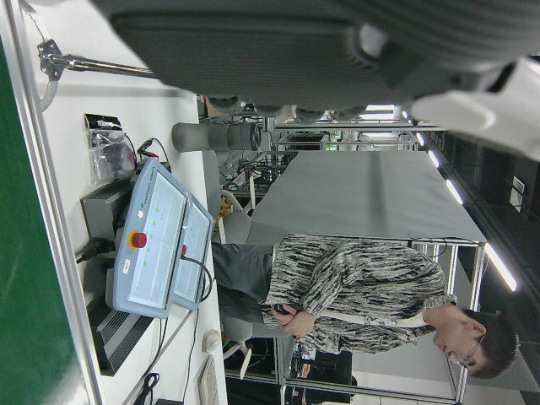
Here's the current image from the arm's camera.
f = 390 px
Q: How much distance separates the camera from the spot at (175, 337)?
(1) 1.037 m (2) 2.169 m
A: (1)
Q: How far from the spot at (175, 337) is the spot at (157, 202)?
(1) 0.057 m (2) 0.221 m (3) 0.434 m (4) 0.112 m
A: (3)
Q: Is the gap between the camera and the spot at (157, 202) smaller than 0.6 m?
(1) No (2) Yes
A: (1)
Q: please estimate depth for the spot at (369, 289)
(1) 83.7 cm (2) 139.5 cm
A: (2)
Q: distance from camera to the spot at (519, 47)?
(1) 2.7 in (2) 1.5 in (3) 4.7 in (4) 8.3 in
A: (1)
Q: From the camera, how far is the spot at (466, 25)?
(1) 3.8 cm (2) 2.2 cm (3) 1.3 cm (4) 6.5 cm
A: (4)
